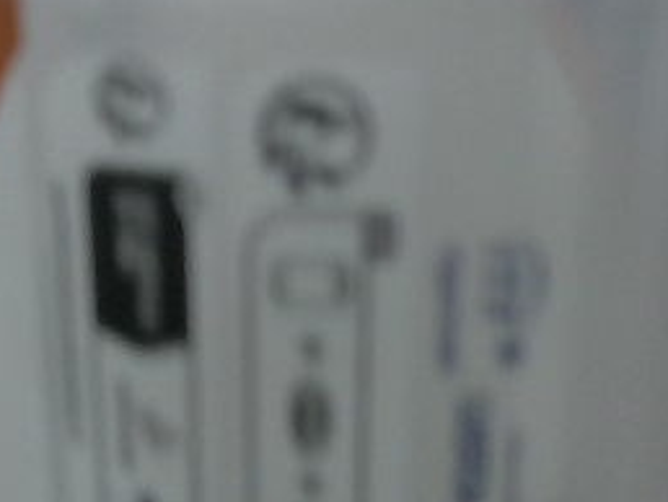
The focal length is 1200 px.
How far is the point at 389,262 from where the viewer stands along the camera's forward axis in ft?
0.260

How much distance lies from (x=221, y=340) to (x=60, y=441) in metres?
0.015

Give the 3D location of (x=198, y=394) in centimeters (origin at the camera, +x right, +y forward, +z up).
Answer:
(-0.9, 8.0, -1.0)

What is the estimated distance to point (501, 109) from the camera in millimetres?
80

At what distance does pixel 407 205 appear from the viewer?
79 millimetres

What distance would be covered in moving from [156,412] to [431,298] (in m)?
0.020

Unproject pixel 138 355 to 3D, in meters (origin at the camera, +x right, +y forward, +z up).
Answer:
(-0.013, 0.080, -0.007)

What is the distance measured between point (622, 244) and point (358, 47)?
27mm

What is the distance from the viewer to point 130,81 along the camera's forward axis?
0.076m

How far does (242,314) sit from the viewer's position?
0.079 metres

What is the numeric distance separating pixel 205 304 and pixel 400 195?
1.5cm

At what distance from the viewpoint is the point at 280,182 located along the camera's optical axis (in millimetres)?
77

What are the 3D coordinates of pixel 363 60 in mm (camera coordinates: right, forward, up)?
(2, 76, 12)

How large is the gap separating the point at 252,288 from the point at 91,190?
0.49 inches

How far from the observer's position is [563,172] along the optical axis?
8.4 cm

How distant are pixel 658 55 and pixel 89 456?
50 mm

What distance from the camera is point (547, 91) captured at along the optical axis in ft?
0.269

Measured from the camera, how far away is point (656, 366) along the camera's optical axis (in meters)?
0.096
